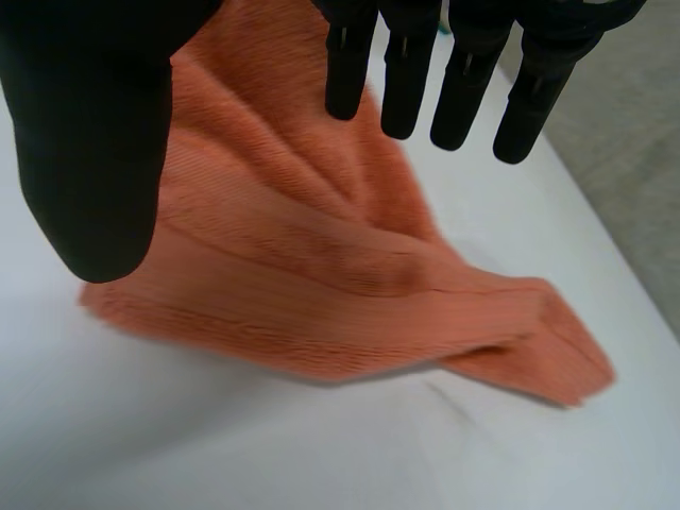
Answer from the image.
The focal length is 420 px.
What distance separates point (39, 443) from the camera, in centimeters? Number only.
14.4
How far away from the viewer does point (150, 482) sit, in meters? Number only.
0.153
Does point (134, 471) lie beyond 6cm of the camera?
yes
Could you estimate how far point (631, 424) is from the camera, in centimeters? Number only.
37.1
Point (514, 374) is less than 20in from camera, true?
yes
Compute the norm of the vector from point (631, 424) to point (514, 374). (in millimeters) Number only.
176
